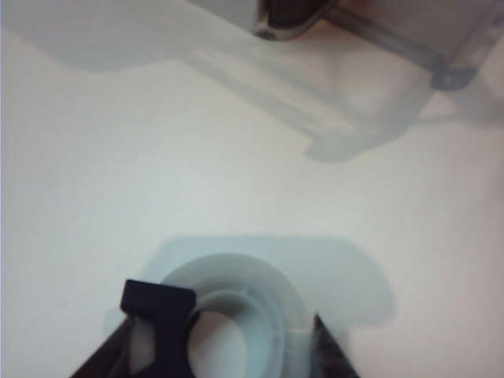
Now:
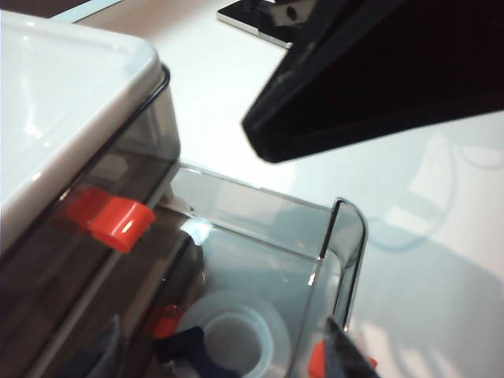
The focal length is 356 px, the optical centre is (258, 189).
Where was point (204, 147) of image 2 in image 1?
out of view
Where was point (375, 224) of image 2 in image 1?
out of view
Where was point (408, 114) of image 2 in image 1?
moved
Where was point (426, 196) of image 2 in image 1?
out of view
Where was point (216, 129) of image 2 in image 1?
out of view
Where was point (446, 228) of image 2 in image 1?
out of view
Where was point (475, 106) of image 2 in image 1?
moved
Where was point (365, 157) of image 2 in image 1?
out of view
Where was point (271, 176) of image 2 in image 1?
out of view
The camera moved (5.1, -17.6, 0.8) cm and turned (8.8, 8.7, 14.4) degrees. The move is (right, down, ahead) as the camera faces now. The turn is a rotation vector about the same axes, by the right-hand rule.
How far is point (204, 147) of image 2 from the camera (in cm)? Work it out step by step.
Match in image 1: out of view, so can't triangulate
Depth ≈ 32.5 cm
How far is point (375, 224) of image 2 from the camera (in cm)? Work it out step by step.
Match in image 1: out of view, so can't triangulate
Depth ≈ 27.5 cm
